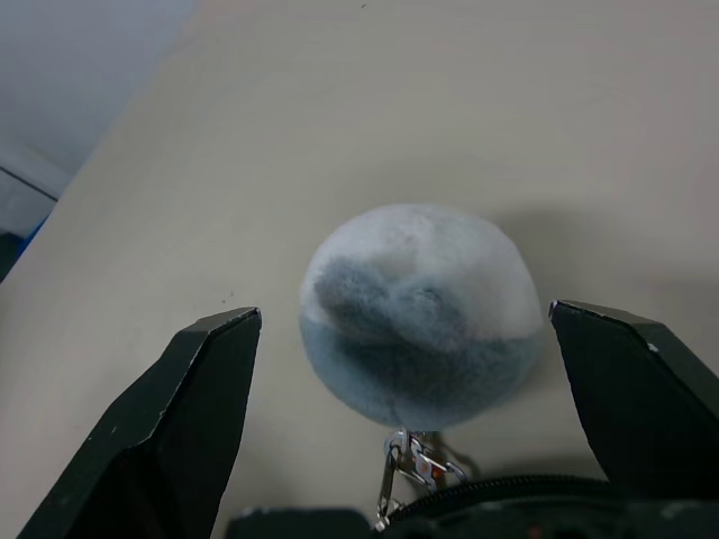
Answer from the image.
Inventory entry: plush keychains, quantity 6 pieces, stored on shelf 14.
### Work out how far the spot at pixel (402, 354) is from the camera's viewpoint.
approximately 10.6 centimeters

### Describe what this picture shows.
A round, fuzzy white and grey-blue plush item with a metal clasp lies on a pale surface between two dark gripper fingers.

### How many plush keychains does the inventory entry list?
The entry lists 6 pieces.

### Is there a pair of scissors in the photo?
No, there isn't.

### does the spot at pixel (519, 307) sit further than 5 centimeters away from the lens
yes

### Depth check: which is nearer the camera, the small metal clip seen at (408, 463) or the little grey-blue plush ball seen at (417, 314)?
the little grey-blue plush ball

